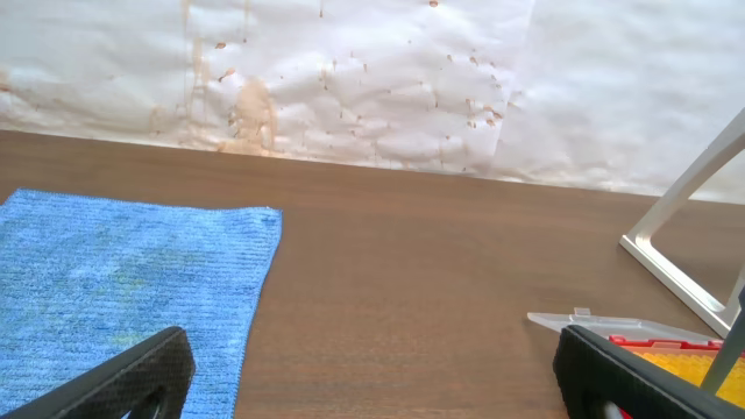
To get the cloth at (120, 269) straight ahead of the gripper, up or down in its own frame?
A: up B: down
B
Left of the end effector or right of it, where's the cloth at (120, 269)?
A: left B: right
A
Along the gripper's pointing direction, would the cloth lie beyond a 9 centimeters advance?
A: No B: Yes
B
